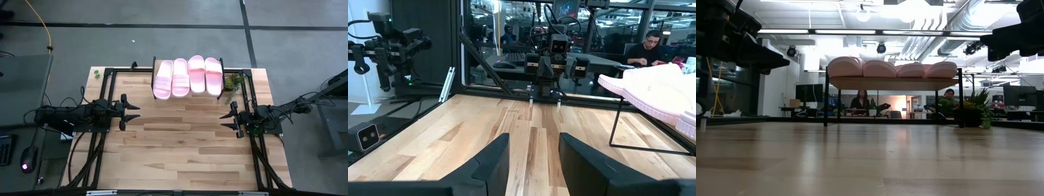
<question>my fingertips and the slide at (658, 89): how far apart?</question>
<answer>about 26.3 centimeters</answer>
